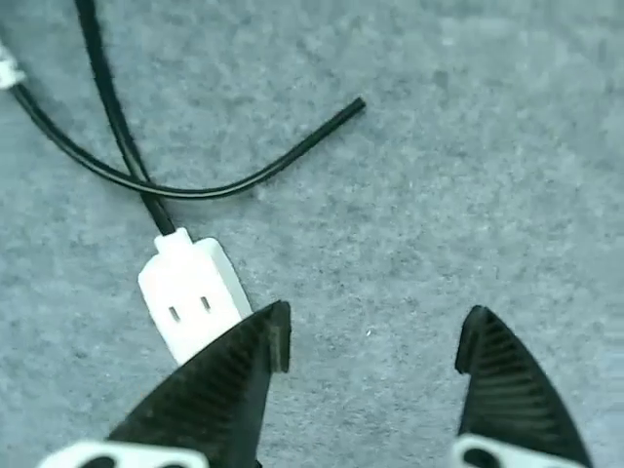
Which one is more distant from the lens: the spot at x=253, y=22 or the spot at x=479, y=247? the spot at x=479, y=247
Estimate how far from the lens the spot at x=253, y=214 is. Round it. 6 inches
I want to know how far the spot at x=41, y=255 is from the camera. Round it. 7 inches
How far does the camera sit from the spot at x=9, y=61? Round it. 5 inches
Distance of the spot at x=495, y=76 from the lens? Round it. 6 inches
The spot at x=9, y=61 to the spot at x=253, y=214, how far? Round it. 4 inches
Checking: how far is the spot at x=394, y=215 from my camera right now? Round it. 6 inches
